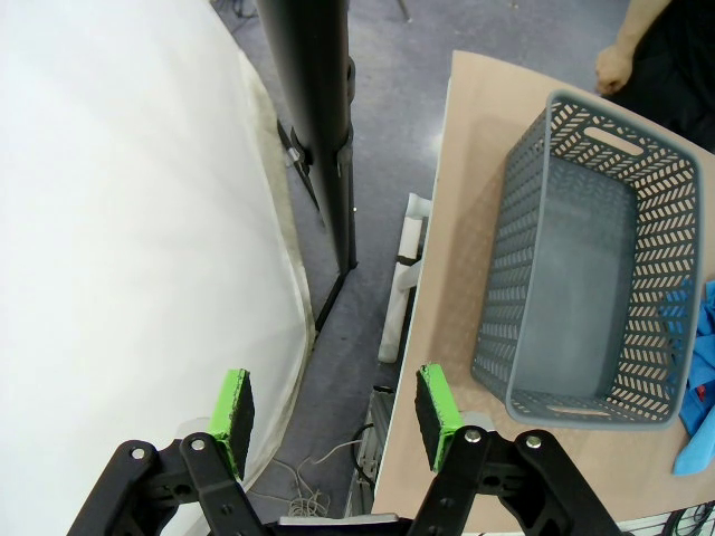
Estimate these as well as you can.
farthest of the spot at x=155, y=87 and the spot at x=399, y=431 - The spot at x=155, y=87
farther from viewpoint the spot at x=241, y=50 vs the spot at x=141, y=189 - The spot at x=241, y=50
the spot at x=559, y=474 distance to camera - 8 cm
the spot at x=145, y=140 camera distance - 47 cm
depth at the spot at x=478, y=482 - 8 cm
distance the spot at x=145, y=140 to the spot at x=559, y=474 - 55 cm
